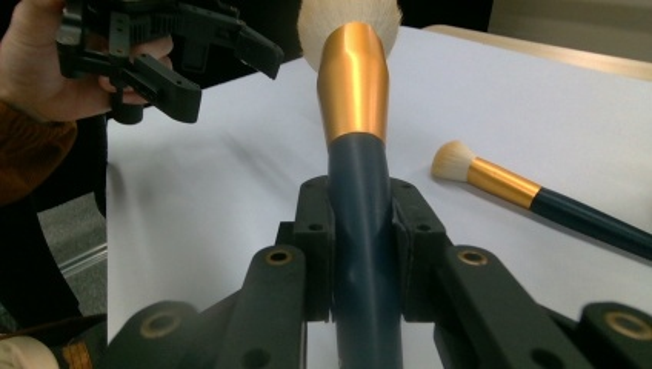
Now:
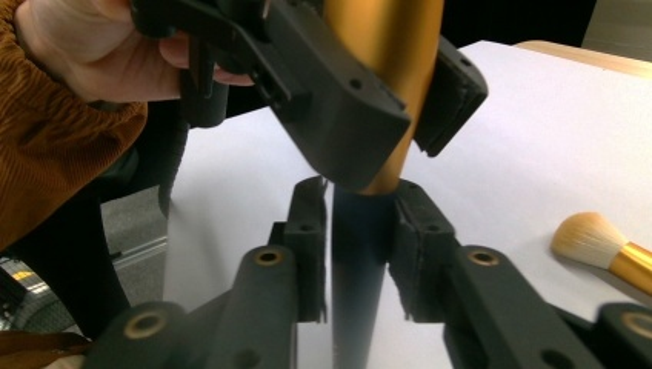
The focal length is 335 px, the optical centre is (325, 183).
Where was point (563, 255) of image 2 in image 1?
[439, 177]
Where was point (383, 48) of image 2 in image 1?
moved
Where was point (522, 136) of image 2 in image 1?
[418, 97]
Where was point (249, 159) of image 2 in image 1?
[184, 135]
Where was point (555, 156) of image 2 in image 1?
[441, 110]
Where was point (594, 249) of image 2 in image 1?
[455, 166]
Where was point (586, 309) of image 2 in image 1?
[451, 209]
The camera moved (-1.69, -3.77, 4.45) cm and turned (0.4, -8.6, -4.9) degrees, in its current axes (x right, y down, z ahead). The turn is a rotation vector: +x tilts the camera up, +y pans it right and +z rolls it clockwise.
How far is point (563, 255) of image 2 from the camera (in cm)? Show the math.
Same point in image 1: (439, 177)
Lens distortion: small
Corrected for the turn = (439, 177) rotated by (-0.4, 8.6, 4.9) degrees = (499, 192)
Shift in x = 499 - 563 = -64 px
Pixels from centre = 499 - 325 = 174 px
Depth = (focal length * move right - pixels from centre * move ahead) / shift = (335 * (-1.69) - 174 * 4.45) / (-64) = (-566.15 - 774.3) / (-64) = -1340.45 / (-64) = 20.9 cm
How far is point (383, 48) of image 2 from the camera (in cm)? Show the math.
Same point in image 1: it moved, so can't triangulate
Depth ~ 6.6 cm
